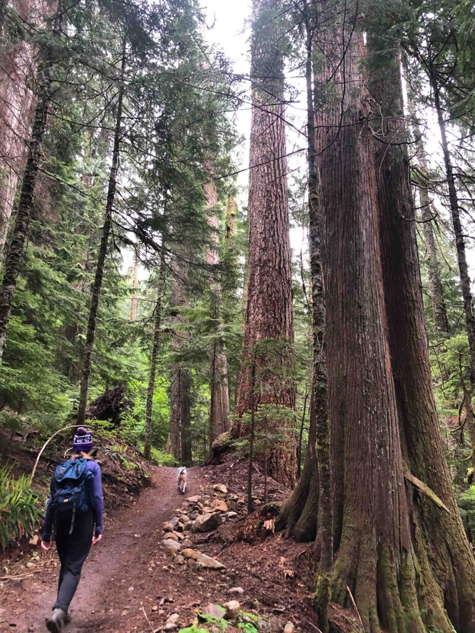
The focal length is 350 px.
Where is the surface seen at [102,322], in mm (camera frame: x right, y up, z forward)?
(-4728, -228, 12273)

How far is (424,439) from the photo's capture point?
4.59 metres

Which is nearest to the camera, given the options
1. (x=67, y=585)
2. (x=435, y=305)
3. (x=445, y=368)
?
(x=67, y=585)

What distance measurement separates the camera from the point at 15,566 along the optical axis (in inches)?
159

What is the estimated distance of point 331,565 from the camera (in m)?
3.34

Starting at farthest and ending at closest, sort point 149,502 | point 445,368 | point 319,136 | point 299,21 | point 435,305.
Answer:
1. point 435,305
2. point 445,368
3. point 149,502
4. point 319,136
5. point 299,21

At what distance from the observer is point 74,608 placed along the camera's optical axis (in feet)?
10.9

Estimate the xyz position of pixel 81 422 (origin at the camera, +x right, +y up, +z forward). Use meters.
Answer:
(-3.11, -2.12, 6.97)

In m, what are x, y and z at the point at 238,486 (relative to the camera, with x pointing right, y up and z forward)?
(0.02, -3.43, 7.05)

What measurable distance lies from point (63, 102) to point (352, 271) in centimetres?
611

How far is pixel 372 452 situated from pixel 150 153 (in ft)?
23.0

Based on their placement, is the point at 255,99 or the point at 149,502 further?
the point at 149,502

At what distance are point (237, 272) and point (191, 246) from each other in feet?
5.08

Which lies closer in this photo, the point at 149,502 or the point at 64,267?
the point at 149,502

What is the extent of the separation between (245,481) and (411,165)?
21.8 ft

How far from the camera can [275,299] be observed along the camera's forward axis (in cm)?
845

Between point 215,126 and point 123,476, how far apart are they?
7.14 m

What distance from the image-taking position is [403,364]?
4.89 meters

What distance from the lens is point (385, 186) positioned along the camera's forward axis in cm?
561

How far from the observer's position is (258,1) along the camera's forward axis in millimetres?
5418

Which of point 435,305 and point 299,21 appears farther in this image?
point 435,305

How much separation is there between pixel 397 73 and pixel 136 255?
20.1 feet

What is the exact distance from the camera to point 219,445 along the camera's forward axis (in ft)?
28.0
